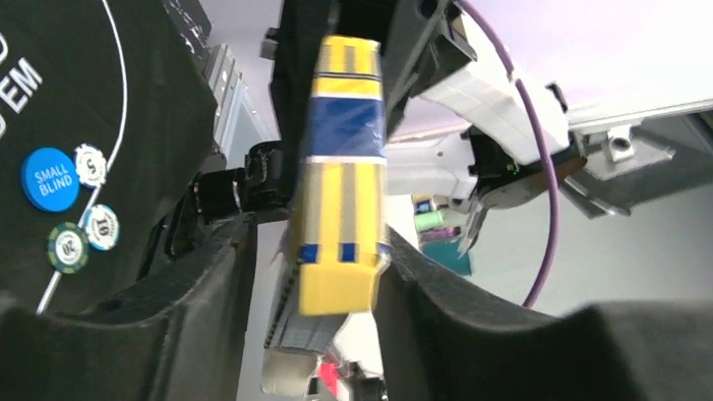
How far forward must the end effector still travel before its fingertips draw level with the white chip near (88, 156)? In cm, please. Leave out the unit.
17.5
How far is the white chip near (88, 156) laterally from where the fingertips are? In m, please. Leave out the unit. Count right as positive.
-0.198
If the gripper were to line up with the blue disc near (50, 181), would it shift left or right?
left
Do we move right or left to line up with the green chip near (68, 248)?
left
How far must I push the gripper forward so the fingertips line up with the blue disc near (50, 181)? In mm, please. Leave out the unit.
129
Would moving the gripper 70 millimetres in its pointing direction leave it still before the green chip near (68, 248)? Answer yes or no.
yes
